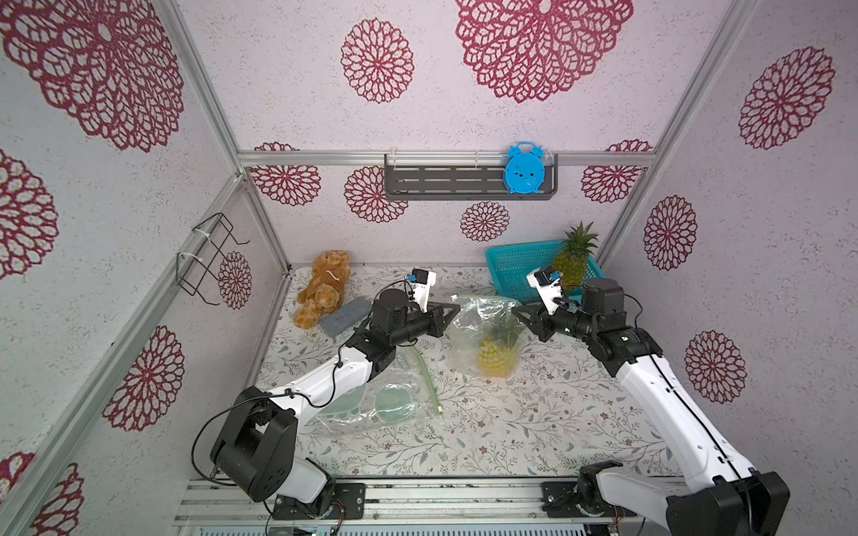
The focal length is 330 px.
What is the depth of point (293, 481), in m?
0.548
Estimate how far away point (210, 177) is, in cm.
86.7
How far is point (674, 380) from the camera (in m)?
0.486
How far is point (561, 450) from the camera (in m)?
0.831
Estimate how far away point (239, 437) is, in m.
0.442
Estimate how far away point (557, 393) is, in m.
0.923
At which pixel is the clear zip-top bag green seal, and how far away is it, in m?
(408, 391), 0.918 m
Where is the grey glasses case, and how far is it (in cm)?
(337, 321), 103.8 cm
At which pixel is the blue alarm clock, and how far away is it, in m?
(524, 168), 0.904 m
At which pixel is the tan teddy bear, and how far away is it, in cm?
(322, 295), 94.6 cm
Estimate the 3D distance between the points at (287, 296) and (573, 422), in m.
0.977
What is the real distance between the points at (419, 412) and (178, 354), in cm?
58.6
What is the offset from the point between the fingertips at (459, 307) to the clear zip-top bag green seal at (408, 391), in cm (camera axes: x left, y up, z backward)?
12.9, -23.6, -13.5
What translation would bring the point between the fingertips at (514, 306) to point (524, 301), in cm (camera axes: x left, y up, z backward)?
-2.0, 1.1, 1.3
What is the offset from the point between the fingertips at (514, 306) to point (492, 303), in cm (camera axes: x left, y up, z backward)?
4.8, 0.7, -0.7
